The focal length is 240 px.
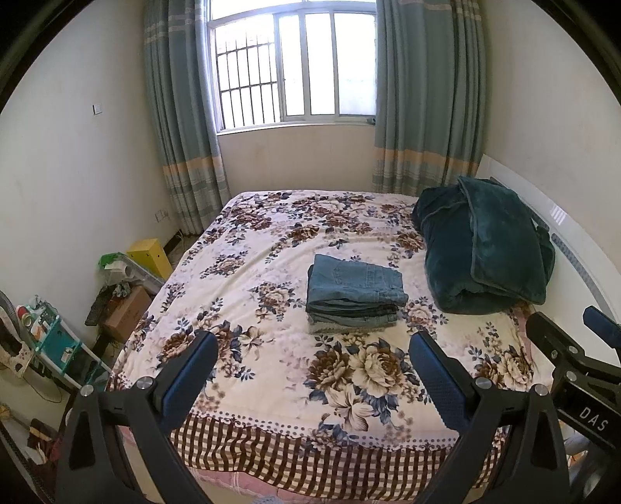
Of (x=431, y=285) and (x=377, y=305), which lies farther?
(x=431, y=285)

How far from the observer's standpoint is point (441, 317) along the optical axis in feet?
2.696

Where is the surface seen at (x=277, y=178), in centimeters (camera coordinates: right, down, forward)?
(-30.8, -69.2, 189.8)

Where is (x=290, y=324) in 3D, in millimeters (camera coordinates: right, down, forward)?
(-85, 232, 837)

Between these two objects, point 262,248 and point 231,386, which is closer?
point 231,386

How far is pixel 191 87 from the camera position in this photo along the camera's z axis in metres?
1.287

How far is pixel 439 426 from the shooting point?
1.651 ft

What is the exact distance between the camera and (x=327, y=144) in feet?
5.461

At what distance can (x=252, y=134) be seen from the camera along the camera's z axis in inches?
65.86

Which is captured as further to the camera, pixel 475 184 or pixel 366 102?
pixel 366 102

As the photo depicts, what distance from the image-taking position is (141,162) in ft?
4.887

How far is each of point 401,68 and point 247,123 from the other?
1.375 m

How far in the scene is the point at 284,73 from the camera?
147.9 cm

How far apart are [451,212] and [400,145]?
848 mm

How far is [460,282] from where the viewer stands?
29.10 inches

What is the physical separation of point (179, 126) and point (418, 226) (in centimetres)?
194.2

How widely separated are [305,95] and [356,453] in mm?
2145

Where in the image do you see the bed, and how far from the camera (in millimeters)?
(272,349), 759 millimeters
